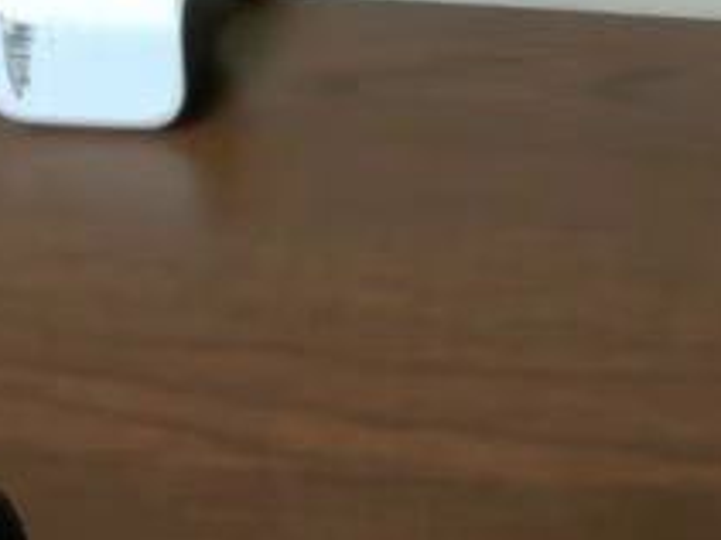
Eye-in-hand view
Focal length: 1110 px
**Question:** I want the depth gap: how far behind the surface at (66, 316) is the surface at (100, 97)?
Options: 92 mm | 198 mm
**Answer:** 92 mm

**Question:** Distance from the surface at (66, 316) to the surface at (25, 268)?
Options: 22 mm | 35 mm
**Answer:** 35 mm

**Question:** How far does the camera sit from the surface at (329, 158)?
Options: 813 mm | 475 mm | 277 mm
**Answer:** 475 mm

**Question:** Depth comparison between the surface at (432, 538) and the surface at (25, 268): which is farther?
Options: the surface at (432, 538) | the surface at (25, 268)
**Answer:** the surface at (25, 268)

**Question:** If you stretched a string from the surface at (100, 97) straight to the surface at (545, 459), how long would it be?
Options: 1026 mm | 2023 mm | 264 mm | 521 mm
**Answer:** 264 mm

